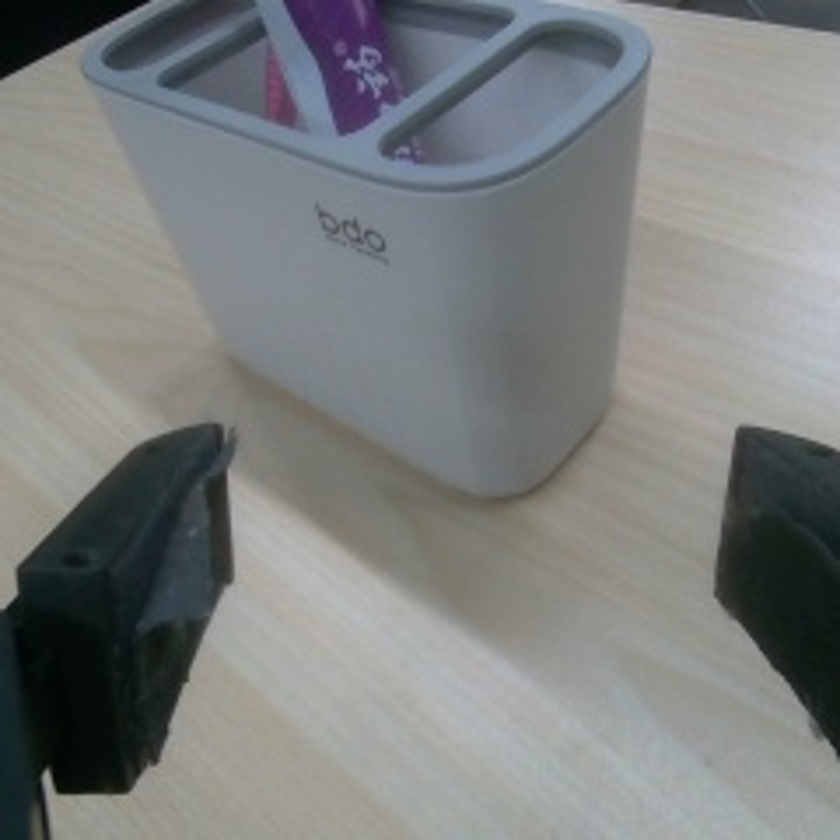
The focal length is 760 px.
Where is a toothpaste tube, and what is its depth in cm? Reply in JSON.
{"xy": [327, 61], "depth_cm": 20.3}
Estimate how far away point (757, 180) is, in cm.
31.5
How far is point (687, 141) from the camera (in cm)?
34.0
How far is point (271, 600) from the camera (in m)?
0.221
